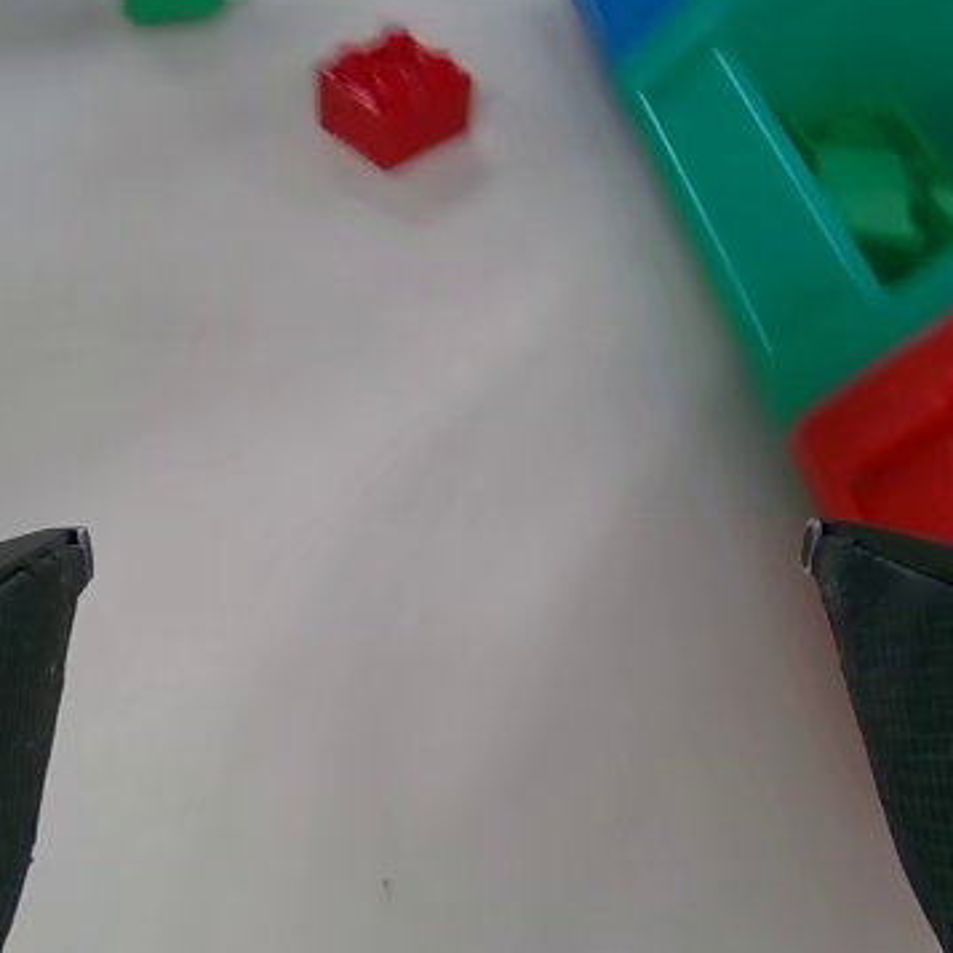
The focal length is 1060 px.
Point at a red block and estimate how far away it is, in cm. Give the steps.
Pixel: (393, 94)
Endpoints: (326, 129), (457, 64)
Size in the image = sqrt((457 - 326)^2 + (129 - 64)^2) = 146 px
Actual size: about 4.1 cm
Distance = focal length * actual size / size in the image = 1060 * 4.1 / 146 = 29.8 cm
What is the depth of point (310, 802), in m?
0.184
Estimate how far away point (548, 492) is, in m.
0.226
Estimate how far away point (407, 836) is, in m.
0.180
